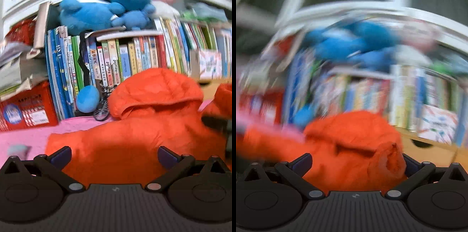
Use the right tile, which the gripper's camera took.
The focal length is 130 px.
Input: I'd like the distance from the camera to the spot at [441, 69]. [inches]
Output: 15.0
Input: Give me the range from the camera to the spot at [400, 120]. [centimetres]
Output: 42.1
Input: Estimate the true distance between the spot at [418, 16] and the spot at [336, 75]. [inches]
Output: 17.3
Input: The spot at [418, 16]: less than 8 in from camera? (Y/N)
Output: N.
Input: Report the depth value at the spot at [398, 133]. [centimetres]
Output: 29.6
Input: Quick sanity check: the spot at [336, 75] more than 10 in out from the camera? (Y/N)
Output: Y.
